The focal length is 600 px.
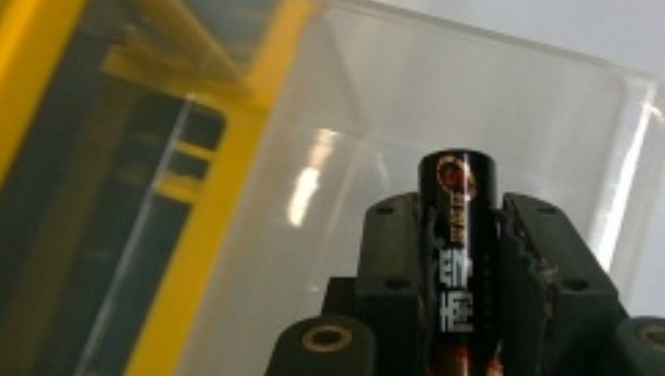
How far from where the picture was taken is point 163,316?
20.4 centimetres

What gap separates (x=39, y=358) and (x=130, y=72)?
0.308ft

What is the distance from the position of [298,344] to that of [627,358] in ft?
0.127

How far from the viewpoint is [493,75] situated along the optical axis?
138mm

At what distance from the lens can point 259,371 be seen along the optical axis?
212 millimetres

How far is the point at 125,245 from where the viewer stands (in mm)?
211

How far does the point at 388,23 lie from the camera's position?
0.422 ft

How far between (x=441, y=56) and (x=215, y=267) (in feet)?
0.356

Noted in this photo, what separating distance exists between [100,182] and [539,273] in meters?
0.161

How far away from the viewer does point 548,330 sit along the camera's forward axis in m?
0.072

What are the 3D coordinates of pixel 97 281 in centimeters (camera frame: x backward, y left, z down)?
(-20.2, 7.5, 3.1)

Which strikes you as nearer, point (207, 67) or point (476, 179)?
point (476, 179)

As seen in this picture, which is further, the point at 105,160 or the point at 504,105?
the point at 105,160

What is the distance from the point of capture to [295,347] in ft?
0.231

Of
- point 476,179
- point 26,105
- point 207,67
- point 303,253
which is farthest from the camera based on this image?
point 303,253

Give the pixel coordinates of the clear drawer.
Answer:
(372,171)

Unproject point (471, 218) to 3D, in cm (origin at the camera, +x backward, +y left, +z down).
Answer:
(-9.7, -2.3, 0.5)

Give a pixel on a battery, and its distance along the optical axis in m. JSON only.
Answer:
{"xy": [457, 295], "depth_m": 0.093}

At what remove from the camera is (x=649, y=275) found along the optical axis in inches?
7.42
